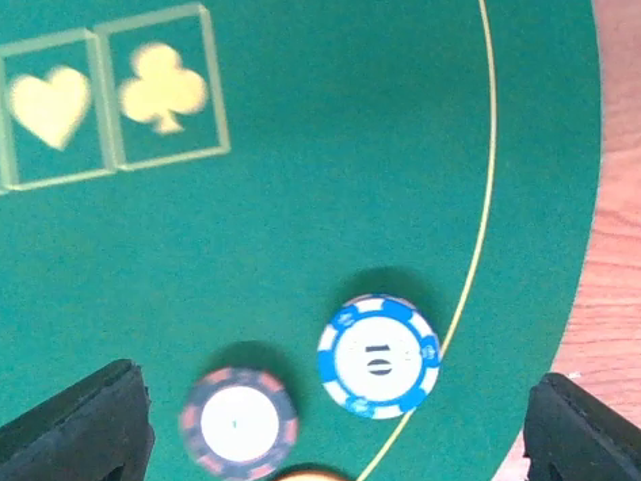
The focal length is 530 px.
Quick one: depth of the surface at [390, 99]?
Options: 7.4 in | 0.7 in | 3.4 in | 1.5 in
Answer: 7.4 in
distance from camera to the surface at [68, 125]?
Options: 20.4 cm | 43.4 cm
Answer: 20.4 cm
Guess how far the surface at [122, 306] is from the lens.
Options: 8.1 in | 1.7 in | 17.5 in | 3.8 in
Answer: 8.1 in
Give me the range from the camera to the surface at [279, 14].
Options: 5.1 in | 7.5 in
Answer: 7.5 in
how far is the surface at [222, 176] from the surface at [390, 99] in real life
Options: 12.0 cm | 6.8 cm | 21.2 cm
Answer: 6.8 cm
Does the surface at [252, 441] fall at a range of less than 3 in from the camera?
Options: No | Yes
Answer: No
